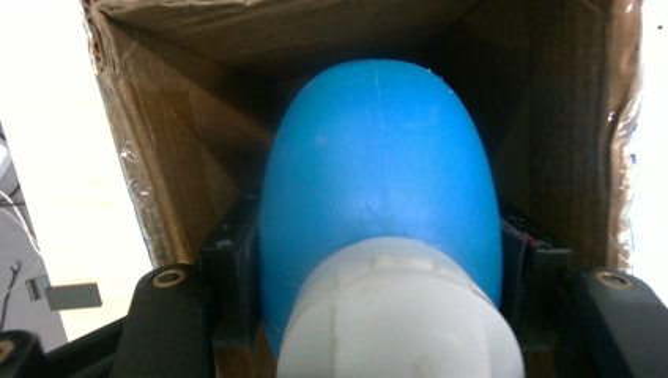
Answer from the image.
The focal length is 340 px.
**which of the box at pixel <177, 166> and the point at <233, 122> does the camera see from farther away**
The point at <233, 122>

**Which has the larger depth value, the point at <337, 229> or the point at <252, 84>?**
The point at <252, 84>

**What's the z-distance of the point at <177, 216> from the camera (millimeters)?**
80 mm

